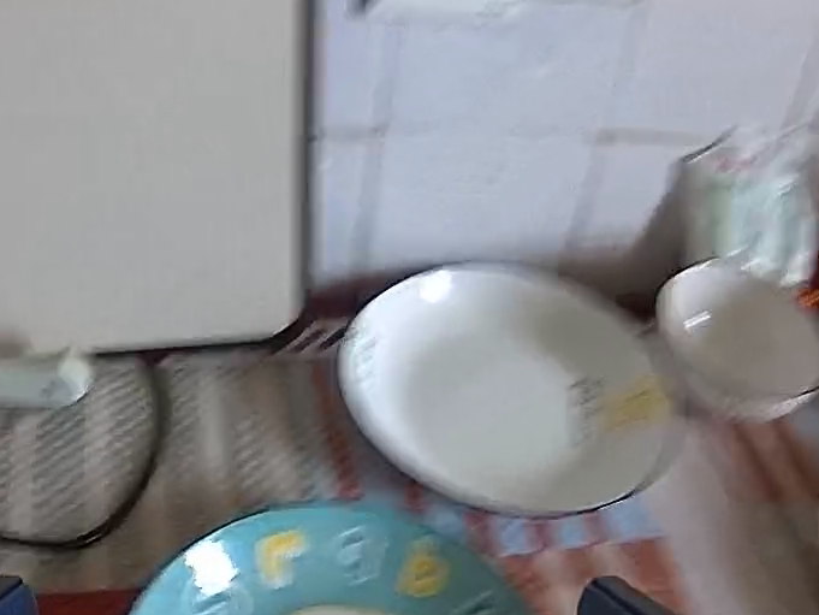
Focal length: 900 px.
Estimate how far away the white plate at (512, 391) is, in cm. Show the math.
Real span ≈ 20.1 cm
Opposite edges: (352, 327), (669, 454)
Span in pixels = √((669 − 352)² + (454 − 327)²) = 341 px
Distance = focal length × real span / span in pixels = 900 × 20.1 / 341 = 53.0 cm
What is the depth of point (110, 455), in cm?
49.0
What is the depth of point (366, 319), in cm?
53.8
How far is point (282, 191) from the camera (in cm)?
48.5
